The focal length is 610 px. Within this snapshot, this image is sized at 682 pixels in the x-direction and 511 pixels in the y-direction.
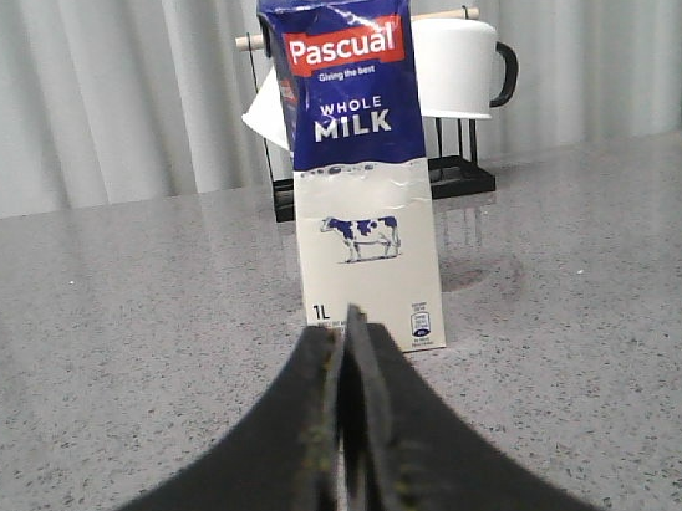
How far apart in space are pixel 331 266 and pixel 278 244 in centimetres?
24.1

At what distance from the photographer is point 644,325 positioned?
344mm

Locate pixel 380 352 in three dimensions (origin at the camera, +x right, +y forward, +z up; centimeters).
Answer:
(0.6, 10.1, -1.6)

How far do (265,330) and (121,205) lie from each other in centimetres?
44.7

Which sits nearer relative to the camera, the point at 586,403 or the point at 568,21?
the point at 586,403

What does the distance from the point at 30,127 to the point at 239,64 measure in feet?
0.86

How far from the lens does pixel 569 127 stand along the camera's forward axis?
30.98 inches

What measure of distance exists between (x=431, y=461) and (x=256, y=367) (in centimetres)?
29.0

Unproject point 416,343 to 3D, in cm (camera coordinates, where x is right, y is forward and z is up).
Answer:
(4.1, 34.0, -4.8)

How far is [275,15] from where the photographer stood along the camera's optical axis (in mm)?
279

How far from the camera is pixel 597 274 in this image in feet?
1.36

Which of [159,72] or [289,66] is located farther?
[159,72]

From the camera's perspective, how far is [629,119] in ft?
2.58

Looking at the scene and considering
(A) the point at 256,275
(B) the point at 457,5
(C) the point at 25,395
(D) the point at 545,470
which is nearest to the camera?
(D) the point at 545,470

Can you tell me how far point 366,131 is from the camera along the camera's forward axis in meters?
0.29

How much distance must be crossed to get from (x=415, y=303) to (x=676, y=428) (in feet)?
0.42

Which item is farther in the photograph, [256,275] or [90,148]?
[90,148]

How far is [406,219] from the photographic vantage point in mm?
311

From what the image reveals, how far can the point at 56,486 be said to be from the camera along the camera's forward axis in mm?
275

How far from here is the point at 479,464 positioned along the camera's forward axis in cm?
6.7

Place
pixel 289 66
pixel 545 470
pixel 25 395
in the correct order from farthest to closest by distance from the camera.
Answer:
pixel 25 395 → pixel 289 66 → pixel 545 470

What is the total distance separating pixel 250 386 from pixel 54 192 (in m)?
0.56

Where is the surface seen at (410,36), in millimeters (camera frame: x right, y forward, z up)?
(32, 281, 102)
